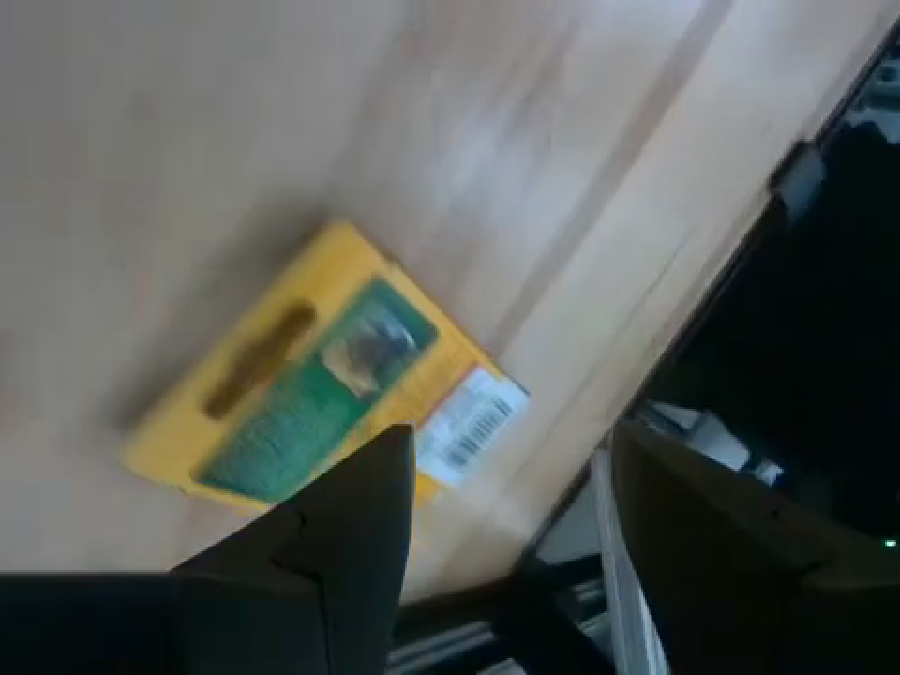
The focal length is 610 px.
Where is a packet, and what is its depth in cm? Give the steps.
Pixel: (321, 392)
Edges: (248, 506), (436, 306)
Span in pixels = √((436 − 248)² + (506 − 306)²) = 274 px
Real span ≈ 7.0 cm
Distance from the camera = focal length × real span / span in pixels = 610 × 7.0 / 274 = 15.6 cm
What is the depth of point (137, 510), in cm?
14.4
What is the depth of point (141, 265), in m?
0.114
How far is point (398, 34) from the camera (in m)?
0.123
